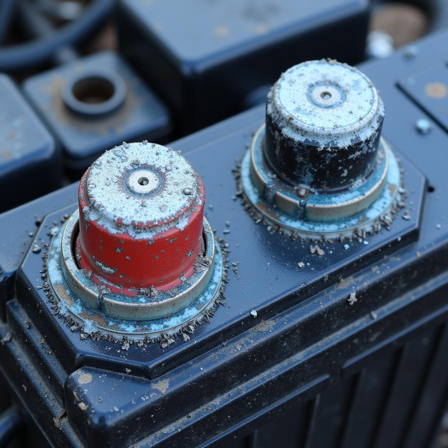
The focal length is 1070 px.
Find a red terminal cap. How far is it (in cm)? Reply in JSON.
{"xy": [140, 218], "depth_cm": 17.4}
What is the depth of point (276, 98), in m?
0.19
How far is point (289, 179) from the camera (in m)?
0.20
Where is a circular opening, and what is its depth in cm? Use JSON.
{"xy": [94, 93], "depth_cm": 26.1}
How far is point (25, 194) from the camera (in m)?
0.23
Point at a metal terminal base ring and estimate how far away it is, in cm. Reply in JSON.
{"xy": [140, 306], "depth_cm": 18.3}
